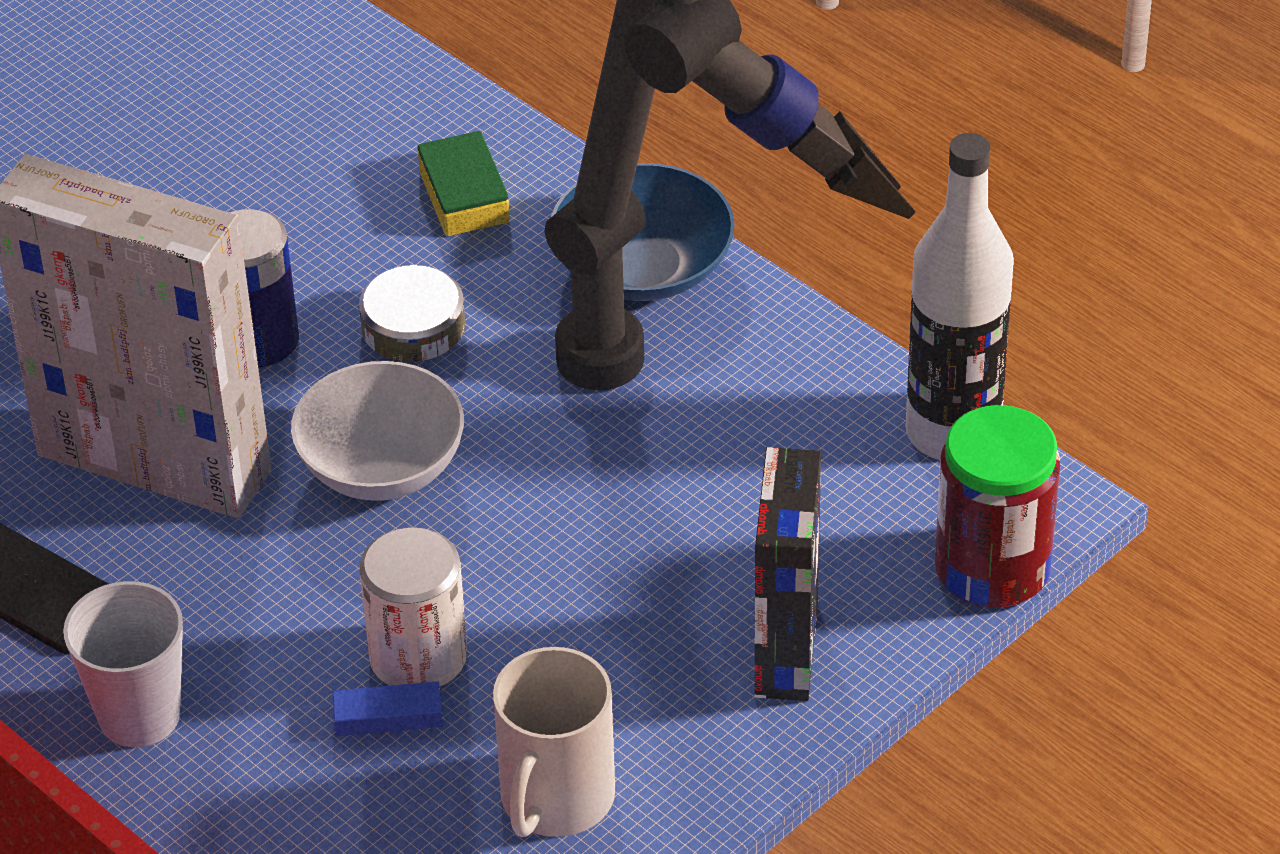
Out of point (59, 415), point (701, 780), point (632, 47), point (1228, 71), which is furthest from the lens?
point (1228, 71)

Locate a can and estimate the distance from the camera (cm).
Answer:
(412, 313), 305.7 cm

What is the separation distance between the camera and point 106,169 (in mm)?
3235

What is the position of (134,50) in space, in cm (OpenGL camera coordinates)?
(-44.7, 33.3, -334.2)

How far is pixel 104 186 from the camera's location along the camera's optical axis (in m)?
2.81

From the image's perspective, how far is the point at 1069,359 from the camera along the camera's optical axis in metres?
4.16

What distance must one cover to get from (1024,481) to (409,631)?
18.31 inches

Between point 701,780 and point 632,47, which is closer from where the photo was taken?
point 632,47

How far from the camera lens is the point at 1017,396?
412.3cm

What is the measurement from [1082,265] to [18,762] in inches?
76.67

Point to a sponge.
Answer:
[463,183]

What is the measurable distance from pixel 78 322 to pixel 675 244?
545 mm

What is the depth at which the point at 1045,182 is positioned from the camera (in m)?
4.36

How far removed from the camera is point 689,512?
2949 millimetres

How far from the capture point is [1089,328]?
165.08 inches

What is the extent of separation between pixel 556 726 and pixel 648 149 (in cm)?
172.9

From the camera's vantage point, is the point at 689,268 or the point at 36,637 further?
the point at 689,268

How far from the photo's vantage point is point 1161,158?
4.38m

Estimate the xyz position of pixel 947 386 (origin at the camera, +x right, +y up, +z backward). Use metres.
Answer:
(0.238, 0.031, -2.921)
